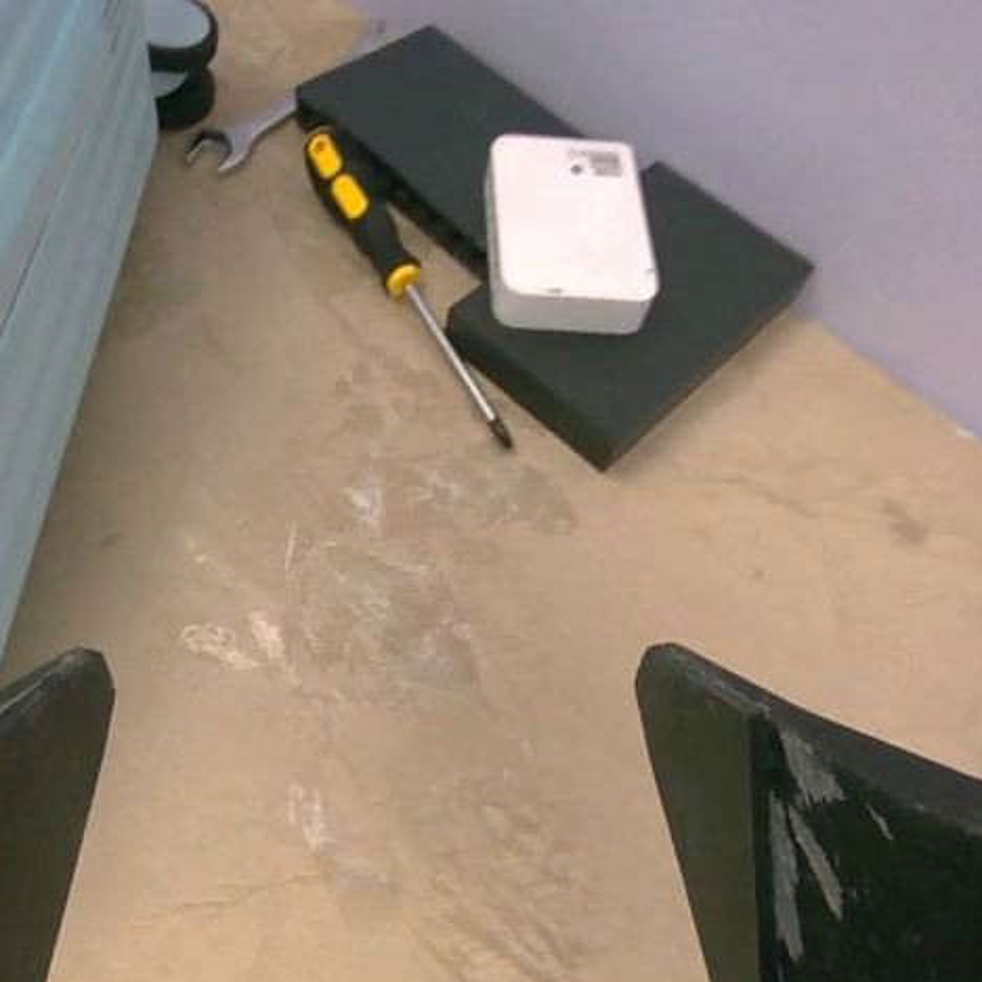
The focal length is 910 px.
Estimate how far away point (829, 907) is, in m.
0.086
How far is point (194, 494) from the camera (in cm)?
38.6
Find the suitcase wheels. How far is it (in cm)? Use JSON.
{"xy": [183, 43], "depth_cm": 46.6}
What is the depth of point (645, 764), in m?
0.342
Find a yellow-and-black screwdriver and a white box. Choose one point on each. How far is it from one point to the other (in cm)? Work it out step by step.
Yellow-and-black screwdriver: at (395, 252), depth ≈ 43.9 cm
White box: at (573, 229), depth ≈ 41.2 cm
Offset in the image plane ≈ 8.1 cm
Depth offset = 43.9 - 41.2 = 2.7 cm
Distance = sqrt(offset in the image plane^2 + depth offset^2) = sqrt(8.1^2 + 2.7^2) = 8.5 cm
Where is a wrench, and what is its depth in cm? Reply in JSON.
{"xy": [248, 137], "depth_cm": 49.3}
